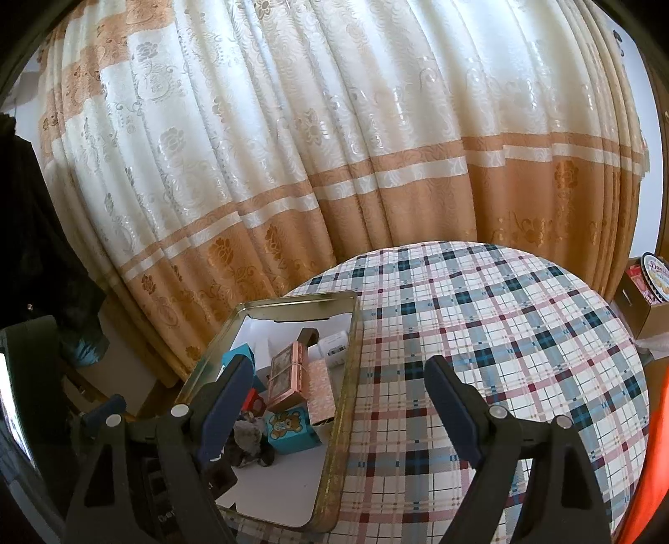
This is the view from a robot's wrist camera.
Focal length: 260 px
1. Which one's nearer, the spot at pixel (244, 237) or the spot at pixel (456, 240)?
Looks like the spot at pixel (456, 240).
2. distance from the spot at pixel (259, 269) to the spot at pixel (244, 237)?
About 10.8 cm, straight-line.
3. dist the spot at pixel (534, 391) to the spot at pixel (456, 240)?
Estimated: 36.2 cm.
4. ok so the spot at pixel (359, 401) and the spot at pixel (259, 269), which one is further away from the camera in this shot
The spot at pixel (259, 269) is further away.
5. Any idea how far the spot at pixel (484, 218) is from the spot at pixel (304, 181)?
Around 39.7 cm.
6. How much distance separates the camera from the spot at pixel (534, 391)?
Roughly 18.3 cm.
7. The spot at pixel (304, 181) closer than 30 cm to the lens?
nope
8. Please report the distance between the lens and the spot at pixel (484, 218).
Somewhere near 48.4 cm.
